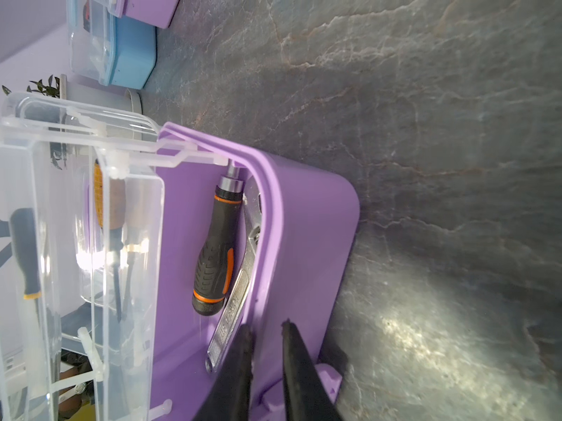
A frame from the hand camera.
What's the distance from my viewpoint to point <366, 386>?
~13.8 centimeters

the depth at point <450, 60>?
~10.3 centimeters

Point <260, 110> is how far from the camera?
~19.2 centimeters

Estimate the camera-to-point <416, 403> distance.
~12.0 centimeters

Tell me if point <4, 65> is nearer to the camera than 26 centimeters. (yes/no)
no

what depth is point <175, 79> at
~32.3 centimeters

